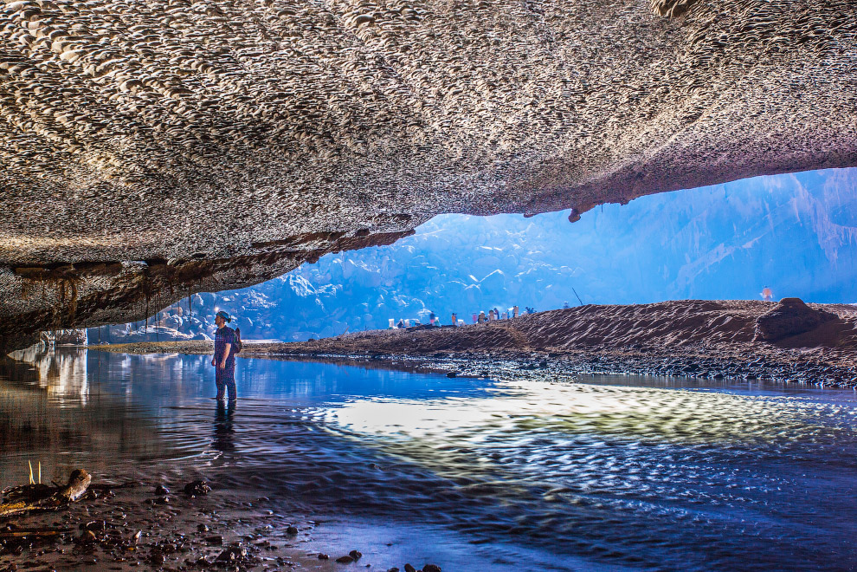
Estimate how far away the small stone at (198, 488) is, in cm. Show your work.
Opposite edges: (182, 490), (210, 487)
True size: about 26.9 cm
Size in pixels = sqrt((210 - 182)^2 + (490 - 487)^2) = 28 px
Focal length: about 580 px
Depth = focal length * true size / size in pixels = 580 * 26.9 / 28 = 557.2 cm
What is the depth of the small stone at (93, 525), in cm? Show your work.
Opposite edges: (80, 526), (106, 525)
True size: about 20.5 cm
Size in pixels = sqrt((106 - 80)^2 + (526 - 525)^2) = 26 px
Depth = focal length * true size / size in pixels = 580 * 20.5 / 26 = 457.3 cm
